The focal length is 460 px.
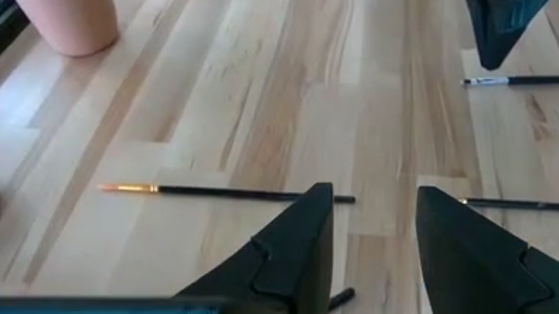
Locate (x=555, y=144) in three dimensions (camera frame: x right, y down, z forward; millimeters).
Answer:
(201, -8, 311)

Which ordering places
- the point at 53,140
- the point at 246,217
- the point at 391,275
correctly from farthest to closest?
the point at 53,140 → the point at 246,217 → the point at 391,275

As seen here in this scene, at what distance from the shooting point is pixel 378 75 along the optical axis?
37.6 centimetres

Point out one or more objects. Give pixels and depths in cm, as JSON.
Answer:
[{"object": "brush", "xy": [546, 81], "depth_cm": 35.0}]

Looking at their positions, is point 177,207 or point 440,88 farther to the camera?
point 440,88

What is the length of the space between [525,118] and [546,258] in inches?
12.04

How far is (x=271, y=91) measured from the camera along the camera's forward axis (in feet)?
1.227

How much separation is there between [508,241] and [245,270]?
0.140 feet

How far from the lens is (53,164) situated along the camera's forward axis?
343 millimetres

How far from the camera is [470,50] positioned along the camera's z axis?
1.267 ft

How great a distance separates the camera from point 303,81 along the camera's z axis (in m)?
0.378

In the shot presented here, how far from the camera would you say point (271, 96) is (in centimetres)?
37.0

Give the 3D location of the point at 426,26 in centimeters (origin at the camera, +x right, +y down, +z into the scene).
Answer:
(13.9, -12.4, 41.5)

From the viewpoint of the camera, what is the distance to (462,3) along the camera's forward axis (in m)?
0.435

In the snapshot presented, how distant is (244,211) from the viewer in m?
0.302

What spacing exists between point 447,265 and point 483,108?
0.295m

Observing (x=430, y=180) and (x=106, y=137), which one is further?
(x=106, y=137)

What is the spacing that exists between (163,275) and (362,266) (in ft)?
0.381
